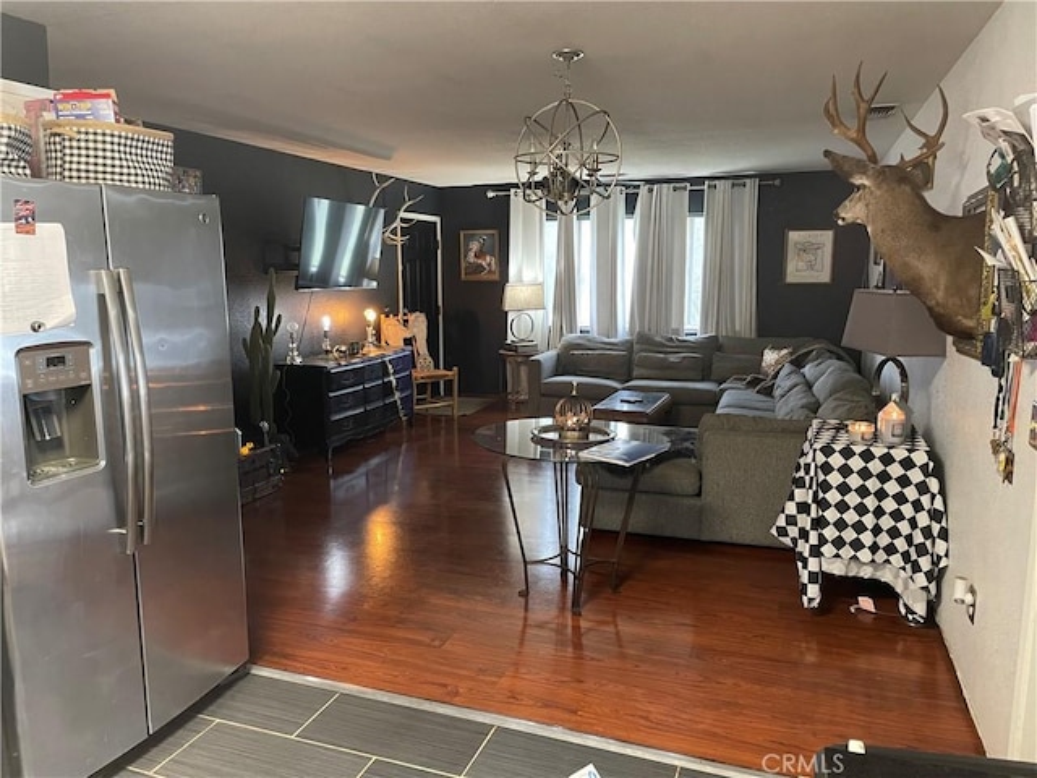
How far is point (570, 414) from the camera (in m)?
3.59
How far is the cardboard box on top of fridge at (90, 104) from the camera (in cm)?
223.6
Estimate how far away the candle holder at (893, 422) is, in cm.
325.8
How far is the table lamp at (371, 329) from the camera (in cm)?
710.2
